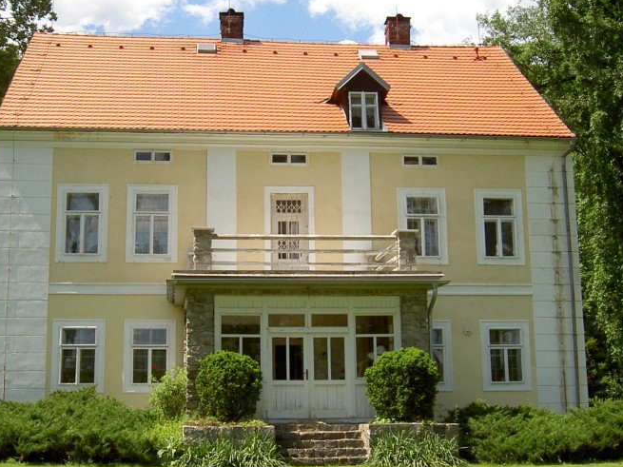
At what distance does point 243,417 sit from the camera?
57.8 feet

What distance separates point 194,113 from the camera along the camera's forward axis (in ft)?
73.6

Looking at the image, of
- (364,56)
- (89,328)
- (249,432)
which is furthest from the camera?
(364,56)

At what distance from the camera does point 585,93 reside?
1111 inches

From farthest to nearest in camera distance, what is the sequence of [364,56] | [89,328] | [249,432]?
[364,56], [89,328], [249,432]

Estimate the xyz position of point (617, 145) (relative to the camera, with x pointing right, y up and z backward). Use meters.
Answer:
(9.26, 2.68, -27.20)

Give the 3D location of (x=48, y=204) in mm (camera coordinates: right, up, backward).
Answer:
(-6304, 707, -21093)

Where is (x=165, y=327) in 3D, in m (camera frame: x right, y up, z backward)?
(-3.48, -2.24, -21.04)

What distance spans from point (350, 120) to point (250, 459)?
961 centimetres

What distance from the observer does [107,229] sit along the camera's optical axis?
21251 mm

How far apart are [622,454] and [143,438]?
9213 mm

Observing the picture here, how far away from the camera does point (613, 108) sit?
1071 inches

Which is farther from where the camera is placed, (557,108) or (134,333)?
(557,108)

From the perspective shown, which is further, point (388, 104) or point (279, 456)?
point (388, 104)

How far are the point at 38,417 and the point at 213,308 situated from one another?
450 centimetres

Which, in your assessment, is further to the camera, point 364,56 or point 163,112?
point 364,56

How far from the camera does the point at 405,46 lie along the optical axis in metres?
27.5

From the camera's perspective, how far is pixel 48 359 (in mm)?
20465

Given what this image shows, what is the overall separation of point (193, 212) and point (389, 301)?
5216 millimetres

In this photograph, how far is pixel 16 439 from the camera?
16.1m

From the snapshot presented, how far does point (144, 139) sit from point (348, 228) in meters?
5.49

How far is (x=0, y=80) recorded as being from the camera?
98.8 ft

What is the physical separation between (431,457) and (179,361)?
6710mm
